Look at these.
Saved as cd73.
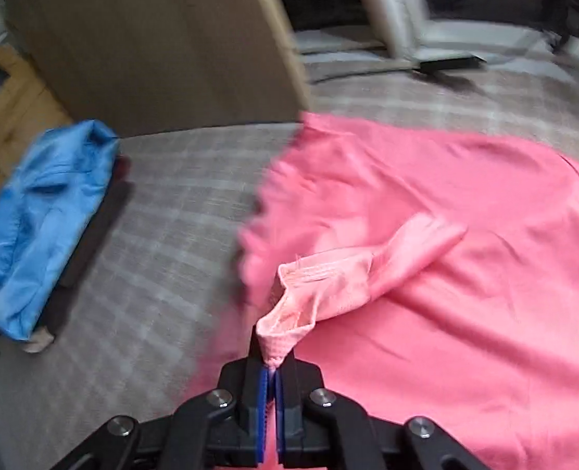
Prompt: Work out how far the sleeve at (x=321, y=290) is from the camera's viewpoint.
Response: about 13.4 cm

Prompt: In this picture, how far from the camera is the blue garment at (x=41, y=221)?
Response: about 25.6 cm

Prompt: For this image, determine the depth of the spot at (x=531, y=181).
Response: about 17.8 cm

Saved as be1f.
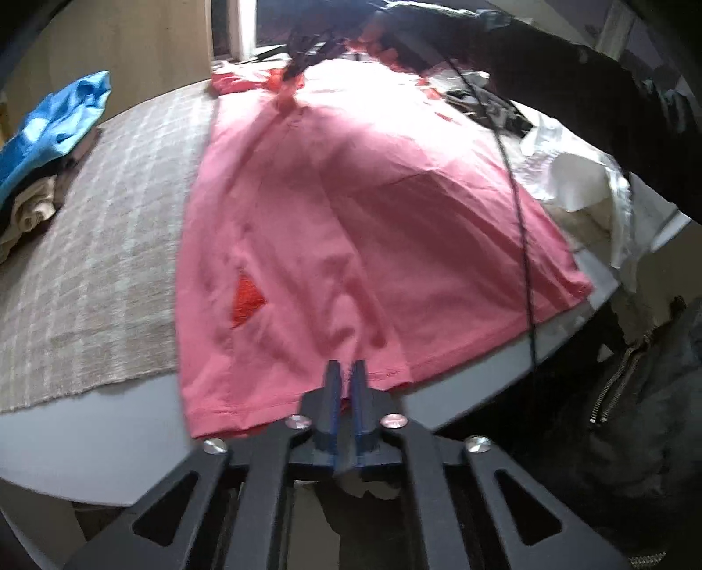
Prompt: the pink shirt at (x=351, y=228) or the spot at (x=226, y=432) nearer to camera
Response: the spot at (x=226, y=432)

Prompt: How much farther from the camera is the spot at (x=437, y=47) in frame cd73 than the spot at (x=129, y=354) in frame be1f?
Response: 14.9 cm

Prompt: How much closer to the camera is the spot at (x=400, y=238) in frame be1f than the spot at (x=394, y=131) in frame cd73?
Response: 5.2 cm

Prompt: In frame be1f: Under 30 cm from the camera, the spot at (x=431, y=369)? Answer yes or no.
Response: yes

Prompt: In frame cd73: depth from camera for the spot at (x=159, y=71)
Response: about 34.3 cm

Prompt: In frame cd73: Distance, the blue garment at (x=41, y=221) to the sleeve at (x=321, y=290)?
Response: about 29.5 cm

